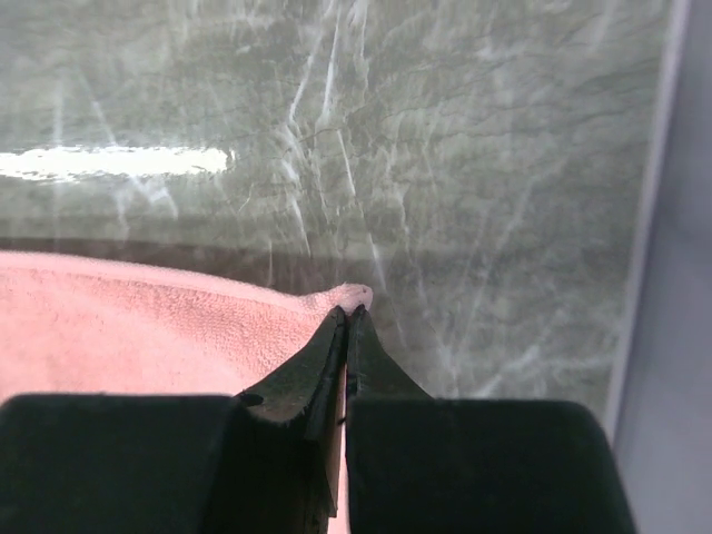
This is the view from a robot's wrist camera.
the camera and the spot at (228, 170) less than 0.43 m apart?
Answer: Yes.
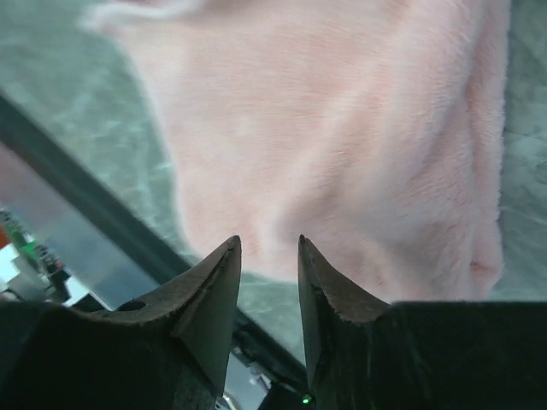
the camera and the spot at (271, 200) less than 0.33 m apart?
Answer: Yes.
